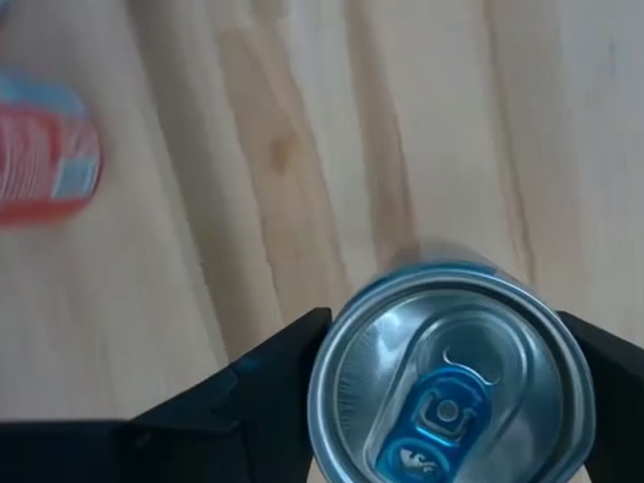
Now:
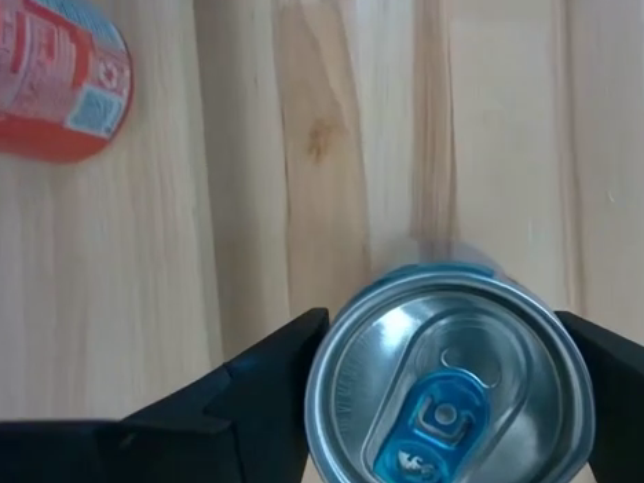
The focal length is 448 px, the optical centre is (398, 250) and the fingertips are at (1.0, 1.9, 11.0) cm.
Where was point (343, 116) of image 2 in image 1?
[295, 129]
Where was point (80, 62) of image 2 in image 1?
[53, 144]
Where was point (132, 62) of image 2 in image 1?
[96, 123]
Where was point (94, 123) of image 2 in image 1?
[75, 188]
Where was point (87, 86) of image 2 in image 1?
[63, 160]
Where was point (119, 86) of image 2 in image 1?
[89, 148]
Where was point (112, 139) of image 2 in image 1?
[93, 194]
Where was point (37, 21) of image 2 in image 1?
[11, 122]
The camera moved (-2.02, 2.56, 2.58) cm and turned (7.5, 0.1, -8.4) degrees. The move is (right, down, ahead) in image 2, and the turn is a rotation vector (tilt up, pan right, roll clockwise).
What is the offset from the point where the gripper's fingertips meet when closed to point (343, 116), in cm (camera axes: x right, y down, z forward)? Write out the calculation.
Match in image 1: (295, 129)
Lens distortion: small
Without the rotation = (295, 129) rotated by (-7.5, -0.1, 8.4) degrees = (311, 177)
Parallax in y = 177 − 116 = 61 px
Pixels from centre = 177 − 250 = -73 px
Depth = (focal length × move down − pixels from centre × move ahead) ÷ parallax = (448 × 2.56 − (-73) × 2.58) ÷ 61 = (1146.88 − (-188.34)) ÷ 61 = 1335.22 ÷ 61 = 21.9 cm
Right of the camera = (x − centre x) × depth ÷ focal length = (343 − 398) × 21.9 ÷ 448 = -2.7 cm
Down from the camera = (y − centre y) × depth ÷ focal length = (116 − 250) × 21.9 ÷ 448 = -6.6 cm
From the fingertips = (right, down, depth) − fingertips = (-2.7, -6.6, 21.9) − (1.0, 1.9, 11.0) = (-3.7, -8.5, 10.9) cm
Would closing now pinch that exact spot? no
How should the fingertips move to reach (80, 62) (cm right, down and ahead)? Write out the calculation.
Match in image 1: (53, 144)
Lens distortion: small
Without the rotation = (53, 144) rotated by (-7.5, -0.1, 8.4) degrees = (76, 157)
Parallax in y = 157 − 62 = 95 px
Pixels from centre = 157 − 250 = -93 px
Depth = (focal length × move down − pixels from centre × move ahead) ÷ parallax = (448 × 2.56 − (-93) × 2.58) ÷ 95 = (1146.88 − (-239.94)) ÷ 95 = 1386.82 ÷ 95 = 14.6 cm
Right of the camera ≈ -10.5 cm
Down from the camera ≈ -6.2 cm
From the fingertips = (right, down, depth) − fingertips = (-10.5, -6.2, 14.6) − (1.0, 1.9, 11.0) = (-11.5, -8.1, 3.6) cm
Would closing now pinch that exact spot? no
